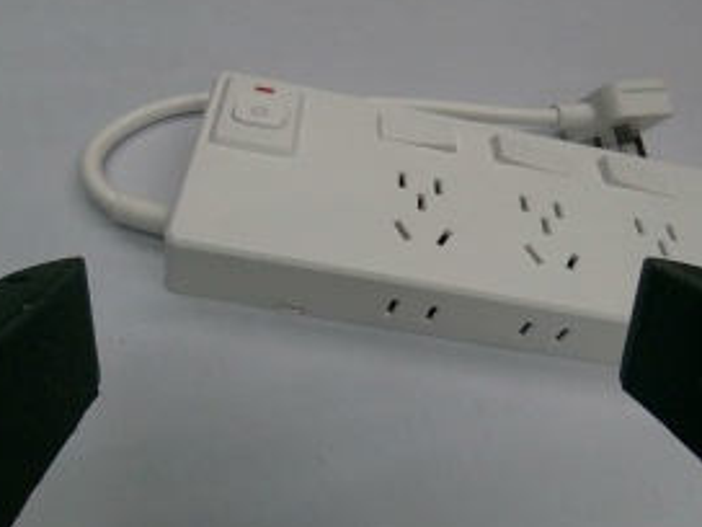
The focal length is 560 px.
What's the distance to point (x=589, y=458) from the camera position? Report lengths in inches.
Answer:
6.8in
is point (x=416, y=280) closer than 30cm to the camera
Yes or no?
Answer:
yes
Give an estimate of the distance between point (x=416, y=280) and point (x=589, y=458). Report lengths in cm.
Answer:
7.7cm
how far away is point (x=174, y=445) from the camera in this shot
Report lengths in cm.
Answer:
14.7cm
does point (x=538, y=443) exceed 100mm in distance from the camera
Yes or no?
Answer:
yes
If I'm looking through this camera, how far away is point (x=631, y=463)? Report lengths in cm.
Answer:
17.6cm
